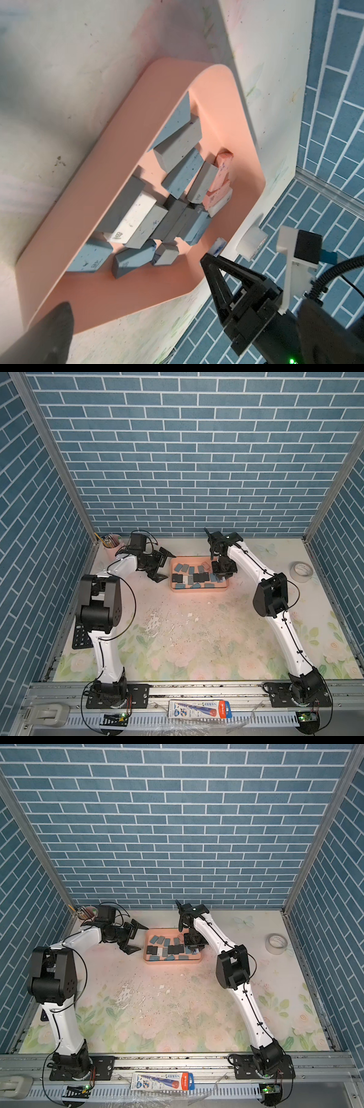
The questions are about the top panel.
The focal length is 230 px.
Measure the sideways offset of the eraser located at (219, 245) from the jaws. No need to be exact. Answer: About 50 mm to the right.
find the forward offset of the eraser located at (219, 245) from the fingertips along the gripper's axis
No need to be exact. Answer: 187 mm along the approach axis.
